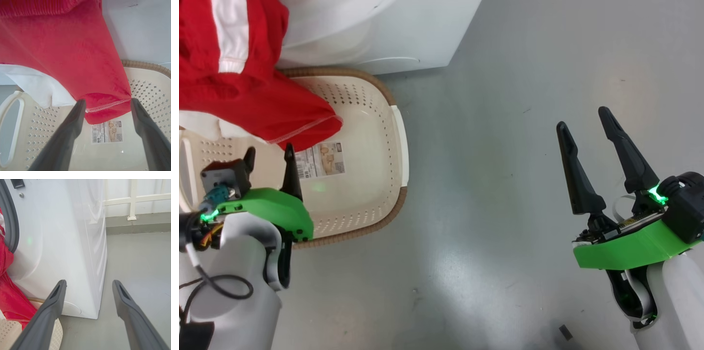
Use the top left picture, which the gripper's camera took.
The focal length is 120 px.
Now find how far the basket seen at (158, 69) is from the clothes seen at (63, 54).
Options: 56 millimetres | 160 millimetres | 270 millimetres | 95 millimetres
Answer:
160 millimetres
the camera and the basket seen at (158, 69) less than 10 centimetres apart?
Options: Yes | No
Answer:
No
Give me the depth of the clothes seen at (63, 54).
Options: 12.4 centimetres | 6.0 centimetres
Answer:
12.4 centimetres
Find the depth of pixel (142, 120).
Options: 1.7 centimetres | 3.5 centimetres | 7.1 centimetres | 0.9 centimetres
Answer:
7.1 centimetres
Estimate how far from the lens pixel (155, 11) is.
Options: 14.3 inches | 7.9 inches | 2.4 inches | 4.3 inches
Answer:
4.3 inches
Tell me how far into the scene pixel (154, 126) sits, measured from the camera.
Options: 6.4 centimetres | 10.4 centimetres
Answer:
6.4 centimetres
